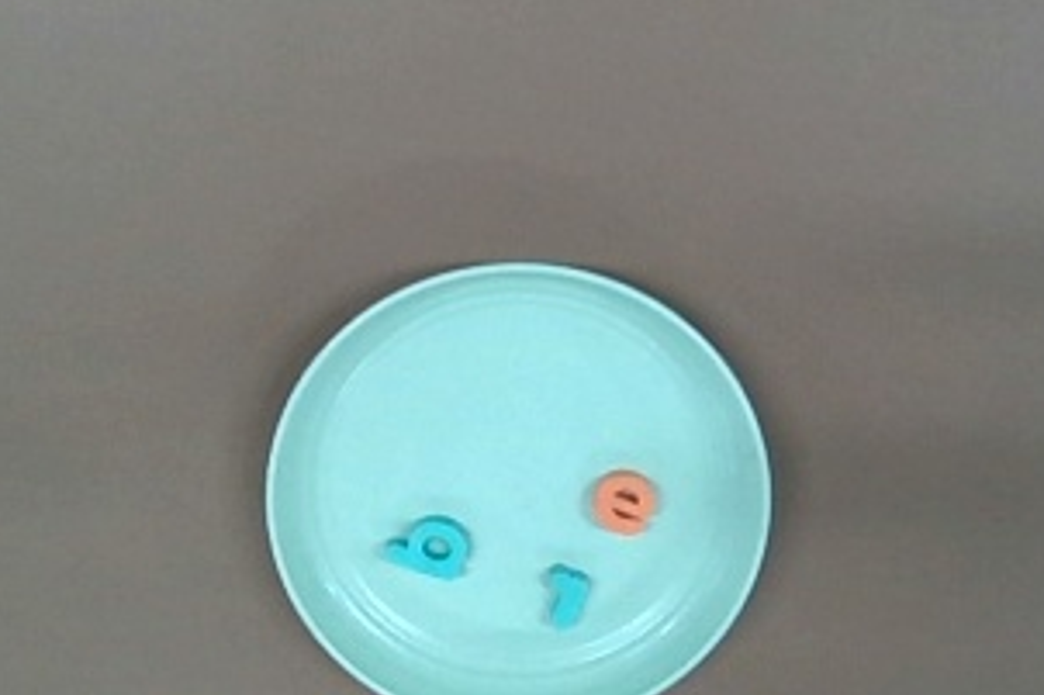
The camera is 51.4cm above the table.
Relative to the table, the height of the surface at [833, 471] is 0.0cm.
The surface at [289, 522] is 1.7cm above the table.
